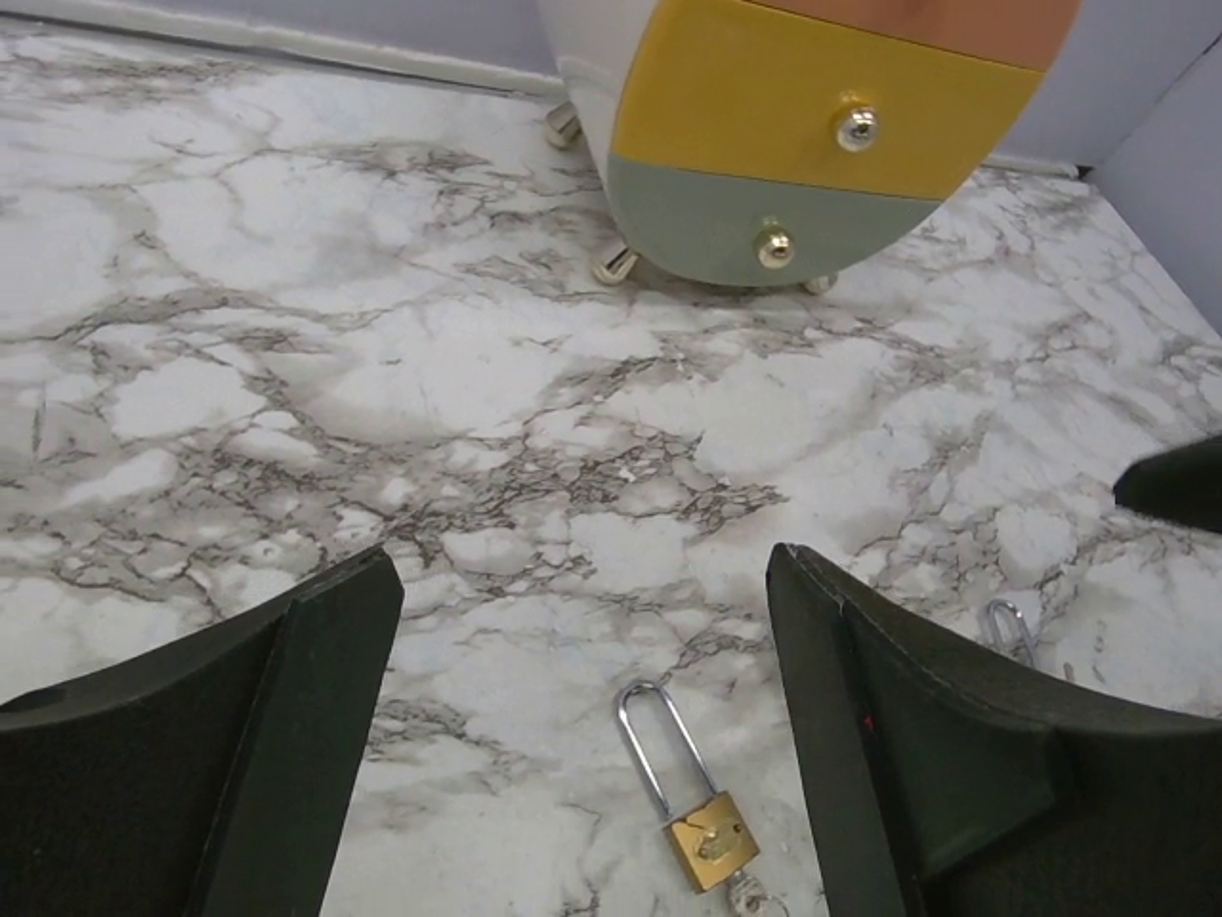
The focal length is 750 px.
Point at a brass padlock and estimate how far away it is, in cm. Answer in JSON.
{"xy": [715, 845], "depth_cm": 28.2}
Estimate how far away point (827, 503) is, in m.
0.41
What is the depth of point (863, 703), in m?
0.10
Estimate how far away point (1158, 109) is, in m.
0.76
